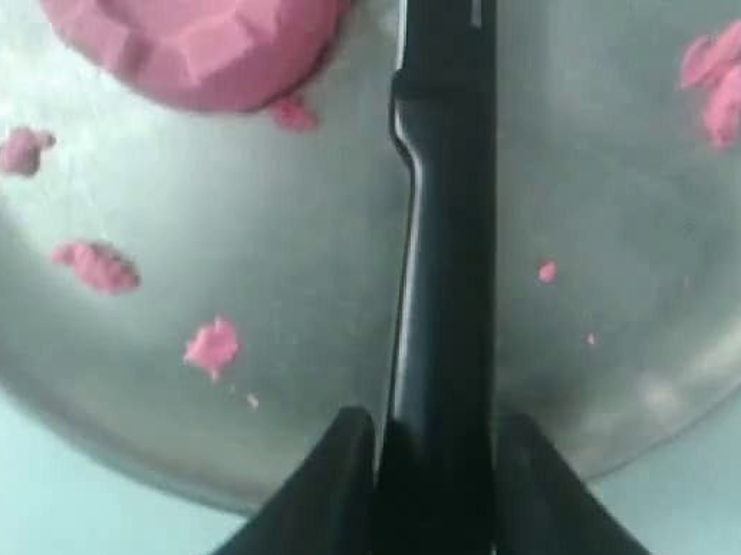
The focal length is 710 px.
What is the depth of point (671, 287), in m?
0.177
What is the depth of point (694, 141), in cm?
17.4
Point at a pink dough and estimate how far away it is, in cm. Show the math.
Pixel: (95, 264)
Opposite edges: (67, 243), (133, 290)
Size in the image = √((133 - 67)² + (290 - 243)²) = 81 px
Actual size ≈ 2.0 cm
Distance = focal length · actual size / size in the image = 710 · 2.0 / 81 = 17.5 cm
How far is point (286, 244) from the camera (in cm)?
17.7
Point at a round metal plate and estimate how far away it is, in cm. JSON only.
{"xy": [692, 251], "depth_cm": 17.6}
